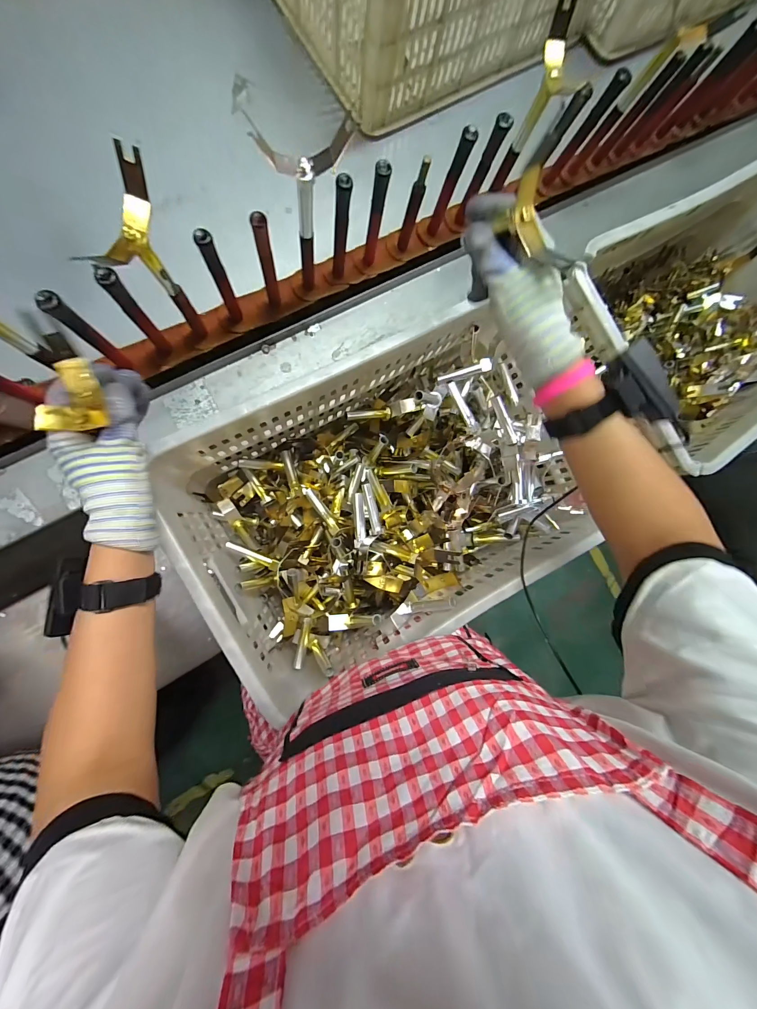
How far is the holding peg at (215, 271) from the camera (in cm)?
41.4
